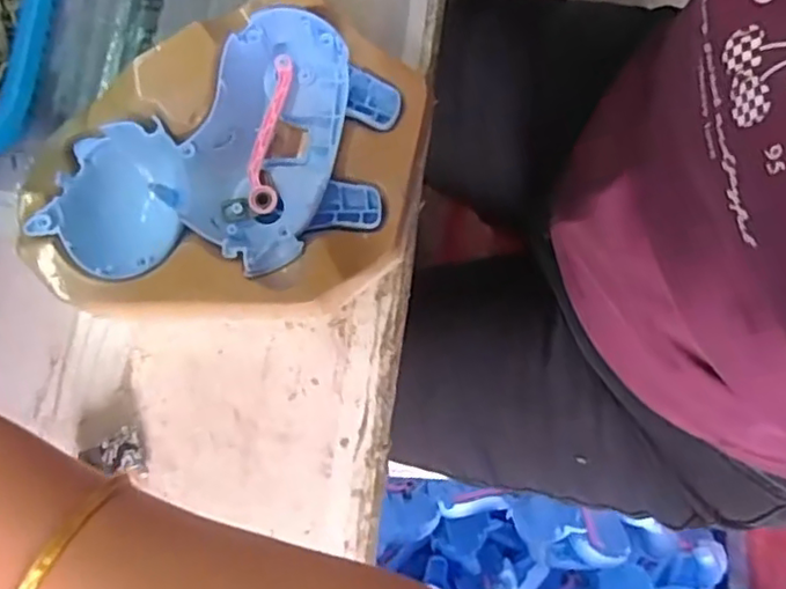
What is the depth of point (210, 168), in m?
0.311
